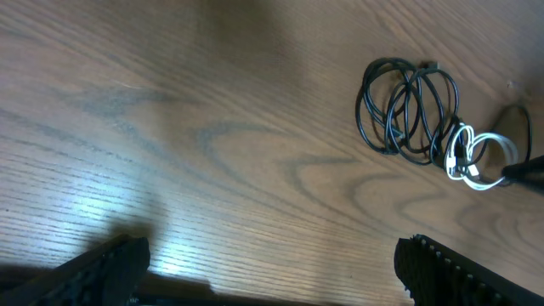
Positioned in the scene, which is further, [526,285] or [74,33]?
[526,285]

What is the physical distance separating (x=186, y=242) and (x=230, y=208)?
0.191ft

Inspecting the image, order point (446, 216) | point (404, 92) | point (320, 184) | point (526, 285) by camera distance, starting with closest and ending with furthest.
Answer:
1. point (320, 184)
2. point (404, 92)
3. point (446, 216)
4. point (526, 285)

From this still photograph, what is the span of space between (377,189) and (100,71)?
0.359 meters

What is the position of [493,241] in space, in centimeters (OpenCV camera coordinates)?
(40.7, 16.4, 50.6)

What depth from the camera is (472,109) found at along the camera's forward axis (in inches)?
17.88

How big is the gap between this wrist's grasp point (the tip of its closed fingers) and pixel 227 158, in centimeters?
21.6

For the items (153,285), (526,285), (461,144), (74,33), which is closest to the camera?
(74,33)

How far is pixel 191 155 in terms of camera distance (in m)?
0.289

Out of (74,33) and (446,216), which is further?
(446,216)

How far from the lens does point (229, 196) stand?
1.012 feet

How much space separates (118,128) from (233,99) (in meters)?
0.116

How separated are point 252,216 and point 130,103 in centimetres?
17.5

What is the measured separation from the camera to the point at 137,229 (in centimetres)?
27.5

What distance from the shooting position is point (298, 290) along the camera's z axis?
1.158 feet

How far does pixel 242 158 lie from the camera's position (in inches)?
12.23

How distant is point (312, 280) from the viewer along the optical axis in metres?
0.360

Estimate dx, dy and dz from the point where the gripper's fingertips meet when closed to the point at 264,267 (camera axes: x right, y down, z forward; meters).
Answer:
(-0.010, 0.103, 0.237)

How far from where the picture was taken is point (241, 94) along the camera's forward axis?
304mm

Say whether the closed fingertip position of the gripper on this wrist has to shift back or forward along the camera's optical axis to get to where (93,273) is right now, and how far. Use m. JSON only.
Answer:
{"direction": "back", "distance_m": 0.025}

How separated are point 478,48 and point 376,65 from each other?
218 millimetres

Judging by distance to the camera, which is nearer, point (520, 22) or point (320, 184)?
point (320, 184)

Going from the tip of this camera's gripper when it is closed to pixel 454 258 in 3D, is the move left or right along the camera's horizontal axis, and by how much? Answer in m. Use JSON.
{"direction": "right", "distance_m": 0.049}

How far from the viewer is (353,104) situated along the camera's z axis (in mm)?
362

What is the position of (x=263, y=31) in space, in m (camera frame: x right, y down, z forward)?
(-0.011, -0.137, 0.308)

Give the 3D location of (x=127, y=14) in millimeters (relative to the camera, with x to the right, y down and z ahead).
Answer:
(-138, -131, 256)

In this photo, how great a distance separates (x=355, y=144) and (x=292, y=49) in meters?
0.148
